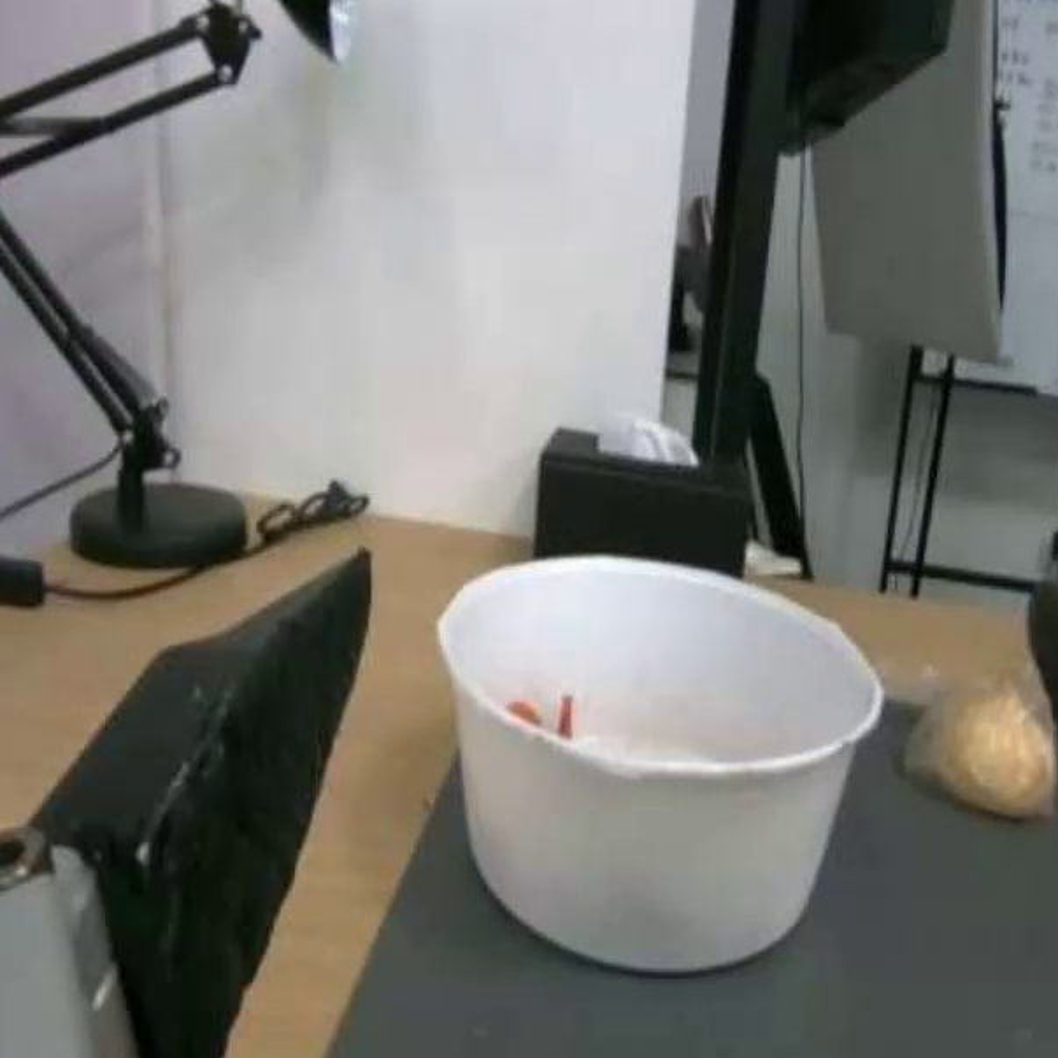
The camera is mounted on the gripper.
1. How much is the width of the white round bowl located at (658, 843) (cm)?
18 cm
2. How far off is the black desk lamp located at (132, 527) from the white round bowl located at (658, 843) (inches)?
24 in
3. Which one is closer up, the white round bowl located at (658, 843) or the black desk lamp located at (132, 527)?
the white round bowl
